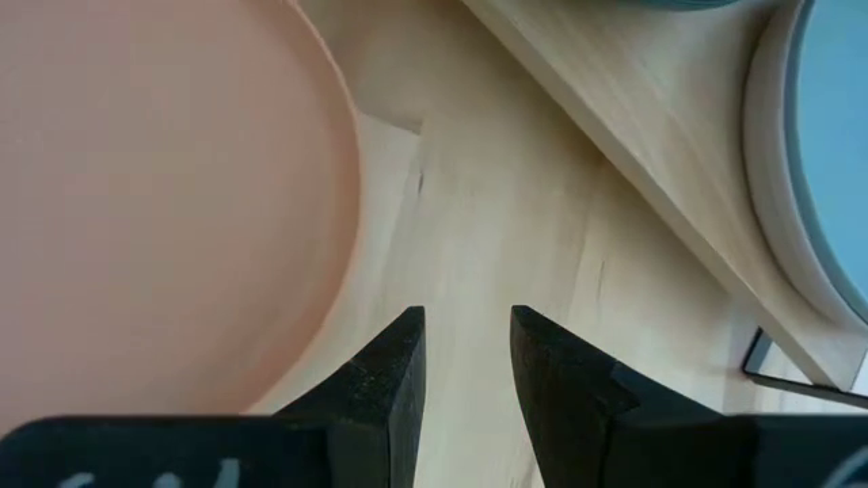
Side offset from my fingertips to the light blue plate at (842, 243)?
6.2 inches to the right
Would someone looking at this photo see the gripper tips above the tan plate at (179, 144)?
no
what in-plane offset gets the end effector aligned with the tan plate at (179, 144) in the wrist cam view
3.9 inches to the left, then 1.4 inches up
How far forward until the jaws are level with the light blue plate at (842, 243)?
2.9 inches
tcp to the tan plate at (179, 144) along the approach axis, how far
2.4 inches
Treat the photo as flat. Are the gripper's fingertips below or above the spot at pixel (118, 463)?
above
